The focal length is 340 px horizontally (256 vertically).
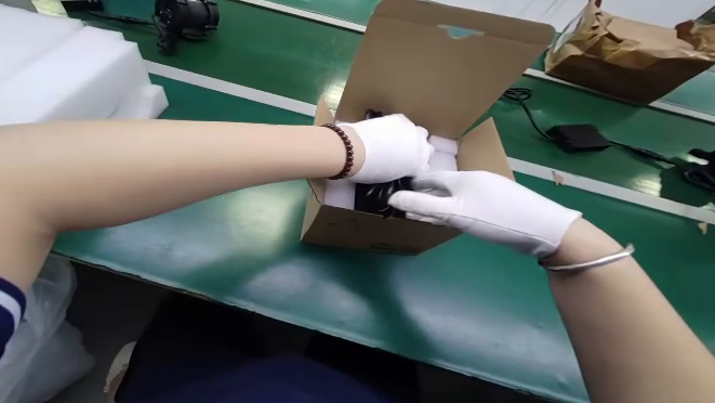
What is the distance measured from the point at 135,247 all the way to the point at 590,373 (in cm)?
44.7

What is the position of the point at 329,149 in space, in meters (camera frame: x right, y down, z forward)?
(-0.021, -0.050, 0.240)

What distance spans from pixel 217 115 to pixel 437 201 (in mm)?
435

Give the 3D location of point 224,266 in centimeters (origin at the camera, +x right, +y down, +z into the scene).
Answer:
(-16.4, 10.4, 41.3)

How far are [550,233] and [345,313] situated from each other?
10.91 inches

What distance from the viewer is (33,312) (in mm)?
521

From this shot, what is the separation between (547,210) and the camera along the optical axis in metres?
0.248

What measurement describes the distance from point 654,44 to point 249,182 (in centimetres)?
105.0

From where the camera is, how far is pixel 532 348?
1.475ft

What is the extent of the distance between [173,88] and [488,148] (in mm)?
484

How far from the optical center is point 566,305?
0.271 metres

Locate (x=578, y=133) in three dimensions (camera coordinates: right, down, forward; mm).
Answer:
(430, -180, 695)

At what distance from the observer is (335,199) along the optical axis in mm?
323

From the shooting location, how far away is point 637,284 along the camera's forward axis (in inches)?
9.31

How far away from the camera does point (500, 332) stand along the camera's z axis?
0.456 meters

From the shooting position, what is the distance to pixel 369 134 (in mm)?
276

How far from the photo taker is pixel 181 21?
564 millimetres

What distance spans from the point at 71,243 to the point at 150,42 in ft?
1.915
